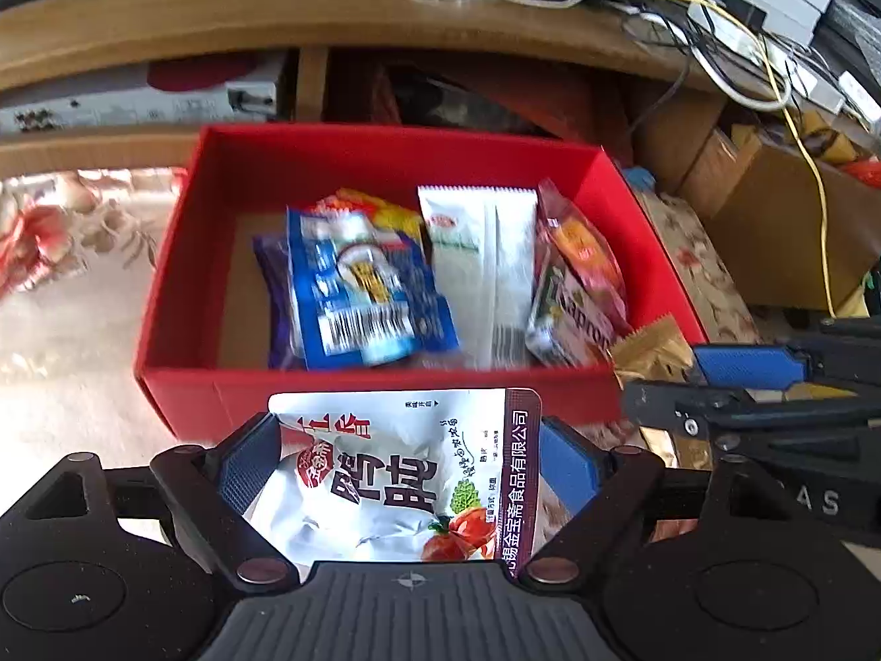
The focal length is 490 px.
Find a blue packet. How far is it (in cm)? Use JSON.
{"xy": [370, 305], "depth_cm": 21.3}
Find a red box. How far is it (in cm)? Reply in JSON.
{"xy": [205, 332], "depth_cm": 25.9}
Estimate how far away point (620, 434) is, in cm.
27.0
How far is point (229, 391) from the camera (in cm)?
18.6
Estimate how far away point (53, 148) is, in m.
0.284
